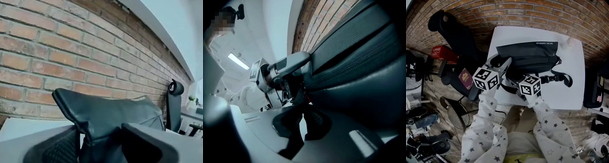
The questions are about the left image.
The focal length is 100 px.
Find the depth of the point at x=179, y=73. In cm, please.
130.4 cm.
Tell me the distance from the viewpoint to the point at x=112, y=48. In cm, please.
51.8 cm.
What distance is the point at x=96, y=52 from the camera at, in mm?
466 mm.
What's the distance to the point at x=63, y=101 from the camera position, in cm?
9.0 cm.
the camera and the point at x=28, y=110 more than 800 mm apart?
No.
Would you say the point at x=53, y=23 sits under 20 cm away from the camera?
No.
